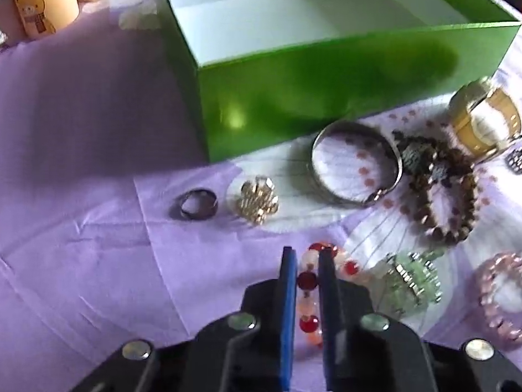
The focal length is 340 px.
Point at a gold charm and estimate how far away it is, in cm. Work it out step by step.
Pixel: (257, 201)
Opposite edges: (239, 213), (274, 186)
Span in pixels = √((274 − 239)² + (213 − 186)²) = 44 px
Real span ≈ 2.4 cm
Distance from the camera = focal length × real span ÷ span in pixels = 340 × 2.4 ÷ 44 = 18.5 cm
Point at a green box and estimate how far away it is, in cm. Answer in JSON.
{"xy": [288, 34], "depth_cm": 28.9}
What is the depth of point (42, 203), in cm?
16.5
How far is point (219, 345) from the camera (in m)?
0.068
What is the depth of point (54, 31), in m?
0.269
